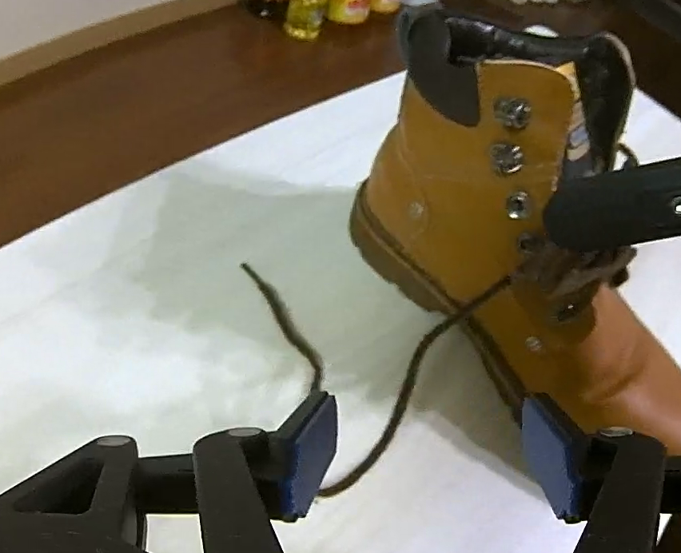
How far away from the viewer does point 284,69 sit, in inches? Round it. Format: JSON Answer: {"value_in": 64}
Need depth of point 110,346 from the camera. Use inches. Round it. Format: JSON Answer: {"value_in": 12}
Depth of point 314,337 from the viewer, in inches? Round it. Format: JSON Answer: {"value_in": 13}
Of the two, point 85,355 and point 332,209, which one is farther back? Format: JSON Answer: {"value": "point 332,209"}
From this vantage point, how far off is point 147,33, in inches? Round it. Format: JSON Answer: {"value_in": 64}
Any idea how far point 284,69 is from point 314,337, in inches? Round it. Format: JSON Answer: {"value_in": 57}
